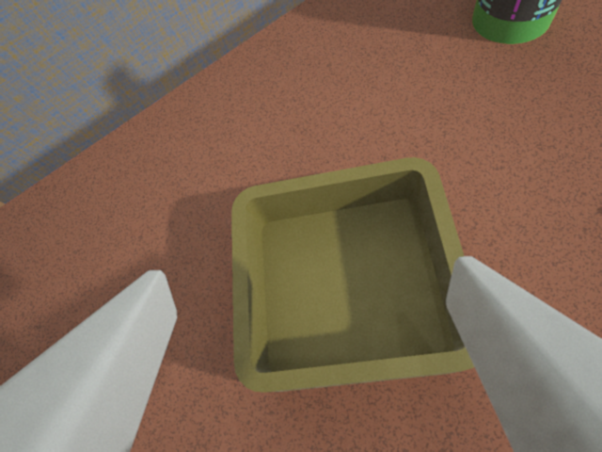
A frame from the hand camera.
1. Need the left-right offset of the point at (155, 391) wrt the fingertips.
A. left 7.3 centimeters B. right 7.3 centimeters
A.
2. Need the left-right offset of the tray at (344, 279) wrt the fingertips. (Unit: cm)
right 2.0 centimeters
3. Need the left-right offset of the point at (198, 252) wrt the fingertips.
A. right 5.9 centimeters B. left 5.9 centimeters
B.
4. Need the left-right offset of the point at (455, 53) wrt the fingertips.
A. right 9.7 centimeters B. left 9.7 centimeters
A.
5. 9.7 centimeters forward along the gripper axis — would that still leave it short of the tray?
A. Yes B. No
B.
